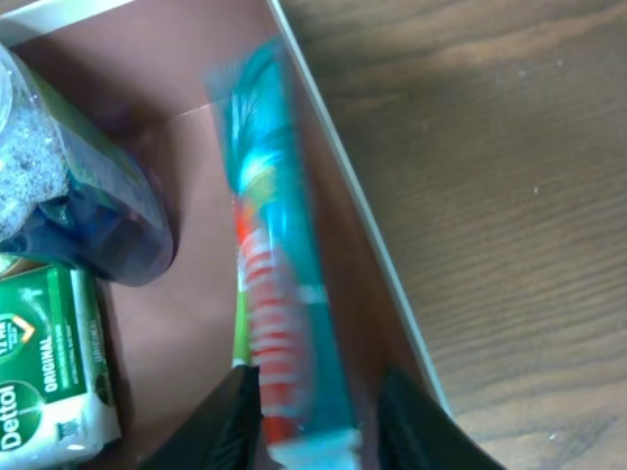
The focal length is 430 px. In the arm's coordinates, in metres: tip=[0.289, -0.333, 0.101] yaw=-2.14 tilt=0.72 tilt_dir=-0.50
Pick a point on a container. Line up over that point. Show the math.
Container: at (18, 175)
Going straight down, the gripper lands at: (318, 368)
Error right in the picture ≈ -0.087 m
Error up in the picture ≈ 0.057 m
Picture right, in the arm's axes = (cos(yaw), sin(yaw)) = (cos(-2.14), sin(-2.14)) = (-0.539, -0.842)
Picture up, in the arm's axes = (-sin(yaw), cos(yaw)) = (0.842, -0.539)
Move = error right × picture right + error up × picture up = -0.087 × (-0.539, -0.842) + 0.057 × (0.842, -0.539) = (0.095, 0.043) m
Target = tip + move = (0.289, -0.333) + (0.095, 0.043) = (0.384, -0.290) m
Length of the move = √(0.095² + 0.043²) = 0.104 m
Lined up to begin with (within 0.02 m)? 0.104 ≥ 0.02, so no
